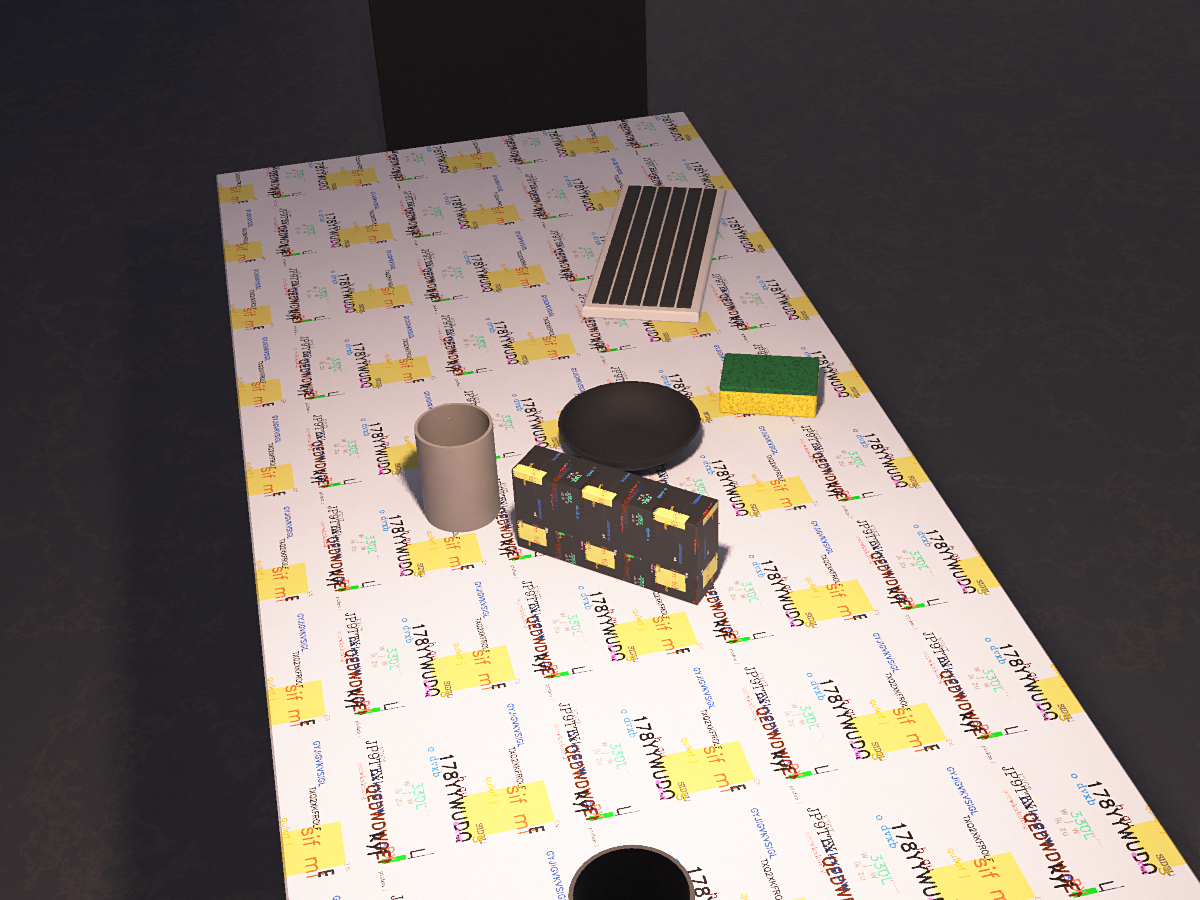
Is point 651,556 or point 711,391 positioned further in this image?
point 711,391

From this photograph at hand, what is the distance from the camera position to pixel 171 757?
2308mm

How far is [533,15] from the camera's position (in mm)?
3424

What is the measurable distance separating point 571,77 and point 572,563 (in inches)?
88.47

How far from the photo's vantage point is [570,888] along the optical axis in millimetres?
1042

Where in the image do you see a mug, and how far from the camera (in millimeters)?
(457, 470), 1472 millimeters

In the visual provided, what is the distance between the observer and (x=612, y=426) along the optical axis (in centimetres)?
163.6

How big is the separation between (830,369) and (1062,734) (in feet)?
1.79

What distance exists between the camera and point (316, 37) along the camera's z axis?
4.47 m

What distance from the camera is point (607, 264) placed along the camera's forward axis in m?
1.88

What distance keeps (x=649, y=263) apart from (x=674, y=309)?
102 mm

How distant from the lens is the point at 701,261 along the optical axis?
1879mm

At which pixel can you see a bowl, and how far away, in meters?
(629, 424), 1.638 meters

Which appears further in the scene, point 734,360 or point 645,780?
point 734,360

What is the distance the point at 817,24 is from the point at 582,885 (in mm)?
3697

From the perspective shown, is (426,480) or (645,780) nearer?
(645,780)

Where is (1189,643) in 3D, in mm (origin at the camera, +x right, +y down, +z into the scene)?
(877, 288, 2417)

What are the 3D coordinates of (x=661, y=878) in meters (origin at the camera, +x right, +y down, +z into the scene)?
(0.041, 0.284, 1.076)

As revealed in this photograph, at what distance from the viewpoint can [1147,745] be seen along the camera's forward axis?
2257 millimetres
